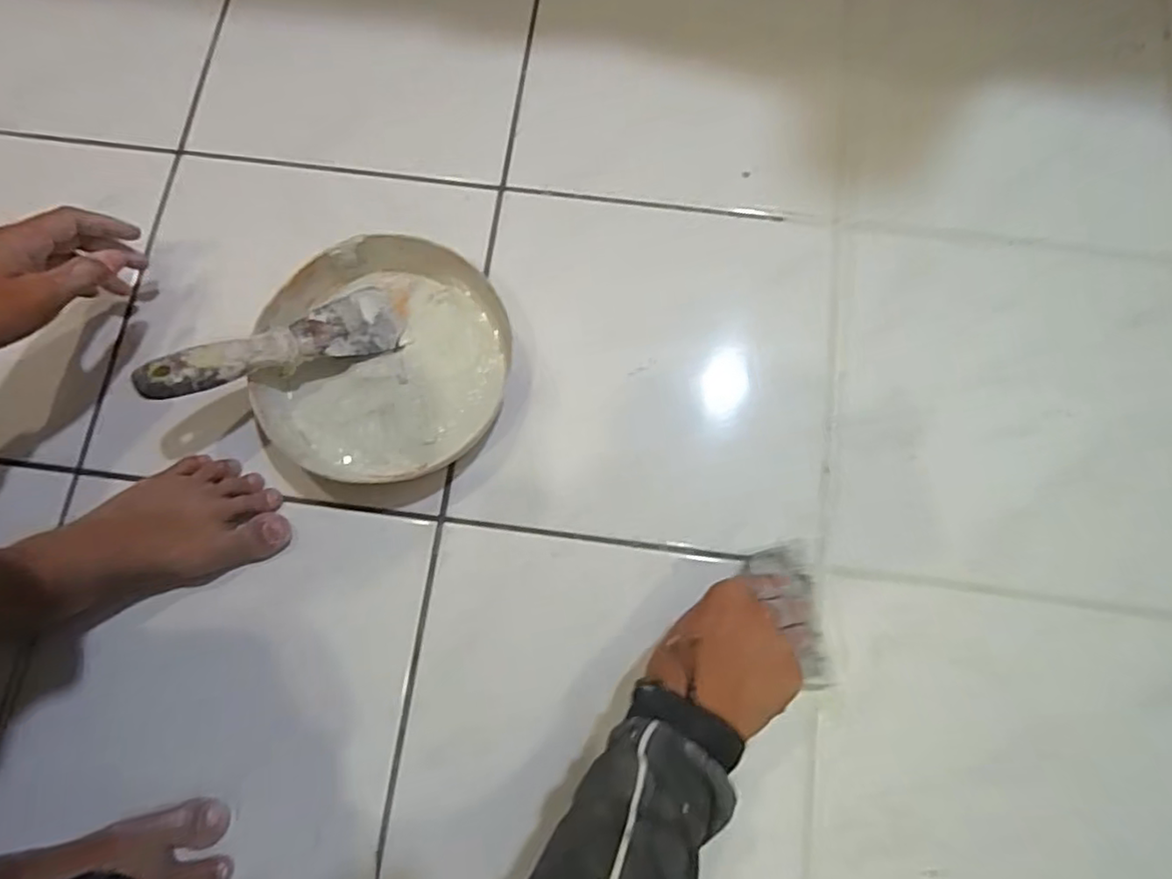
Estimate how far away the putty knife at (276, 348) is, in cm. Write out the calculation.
Edges: (130, 380), (404, 312)
Real size parallel to the image plane ~ 22.1 cm
Size in the image = sqrt((404 - 130)**2 + (380 - 312)**2) = 282 px
Focal length ~ 630 px
Depth = focal length * real size / size in the image = 630 * 22.1 / 282 = 49.4 cm
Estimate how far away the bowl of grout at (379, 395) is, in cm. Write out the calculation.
Edges: (248, 377), (507, 377)
Real size parallel to the image plane ~ 21.2 cm
Size in the image = 507 - 248 = 259 px
Depth = focal length * real size / size in the image = 630 * 21.2 / 259 = 51.6 cm
